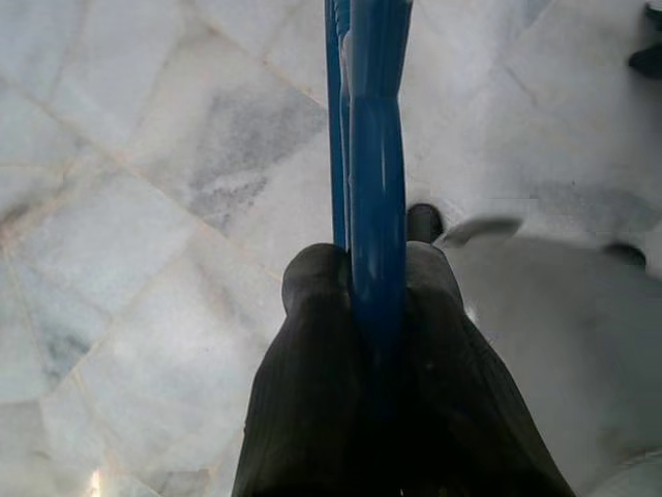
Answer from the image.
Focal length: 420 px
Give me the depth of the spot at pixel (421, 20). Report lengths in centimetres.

57.9 cm

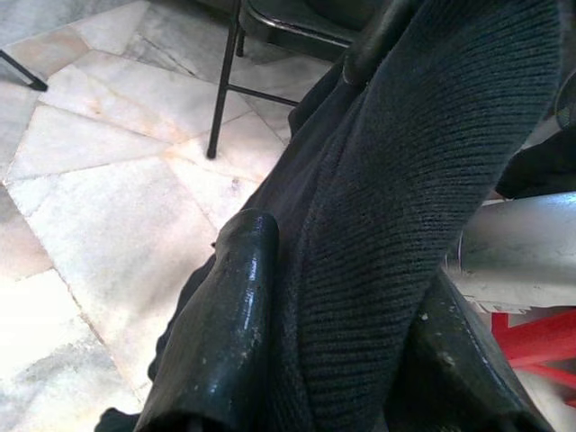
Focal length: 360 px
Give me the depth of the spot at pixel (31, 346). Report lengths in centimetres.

63.3 cm

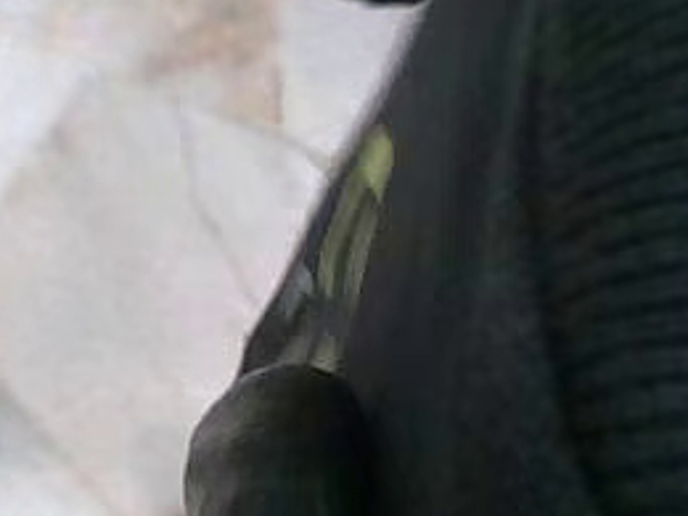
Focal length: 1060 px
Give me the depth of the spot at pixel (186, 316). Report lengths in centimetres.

79.3 cm

